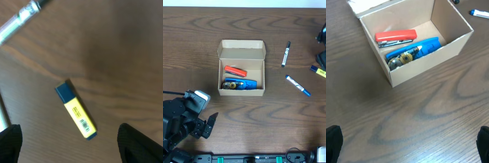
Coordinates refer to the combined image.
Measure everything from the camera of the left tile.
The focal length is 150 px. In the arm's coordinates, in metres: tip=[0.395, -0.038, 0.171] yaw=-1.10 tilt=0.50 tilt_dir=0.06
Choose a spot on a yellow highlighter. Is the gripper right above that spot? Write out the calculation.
Yellow highlighter: pixel (77, 114)
Going straight down, the gripper lands at: (48, 103)
Error right in the image: about 0.050 m
Error up in the image: about -0.020 m
Image right, in the arm's axes = (cos(yaw), sin(yaw)) = (cos(-1.10), sin(-1.10)) = (0.454, -0.891)
Image up, in the arm's axes = (-sin(yaw), cos(yaw)) = (0.891, 0.454)
Move = error right * image right + error up * image up = 0.050 * (0.454, -0.891) + (-0.020) * (0.891, 0.454) = (0.005, -0.054) m
Goal = tip + move = (0.395, -0.038) + (0.005, -0.054) = (0.400, -0.092) m
Length of the move = sqrt(0.005^2 + (-0.054)^2) = 0.054 m
Lined up (within 0.02 m)? 0.054 >= 0.02, so no
